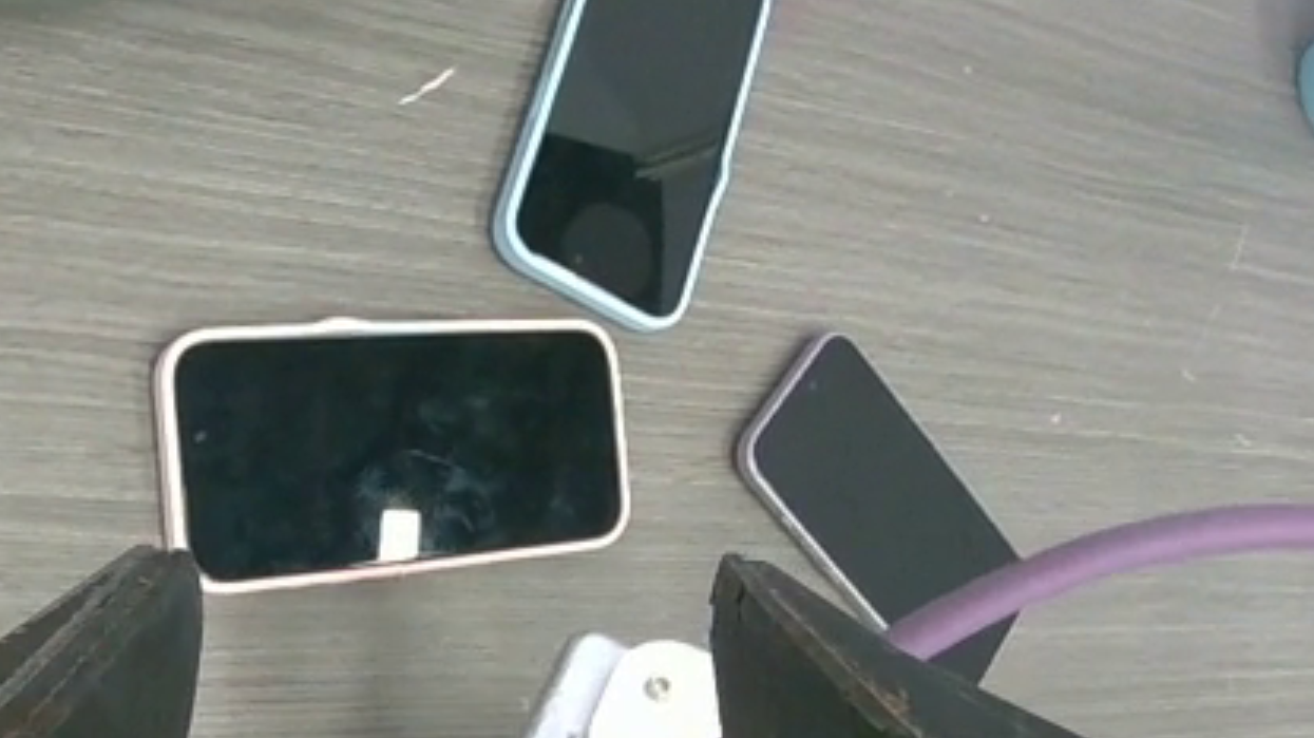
**Sorting by position in the frame with the highest in the image listed first, which of the dark phone at x=875, y=492 or the blue phone at x=634, y=106 comes first?**
the blue phone

**To give the dark phone at x=875, y=492 more sideways clearance from the blue phone at x=634, y=106, which way should the dark phone at x=875, y=492 be slid in the image, right or left?**
right

**If each object's y is its pixel distance from the top edge of the image, which is farther from zero, the blue phone at x=634, y=106 or the dark phone at x=875, y=492?**
the dark phone

**To give the blue phone at x=634, y=106 more sideways clearance from the pink phone at x=391, y=451, which way should the blue phone at x=634, y=106 be slid in the image, left or right?**
right

**Seen from the reverse side of a transparent slide of this photo, which side of the pink phone at x=391, y=451 is the dark phone at x=875, y=492 on: left or right?**
left

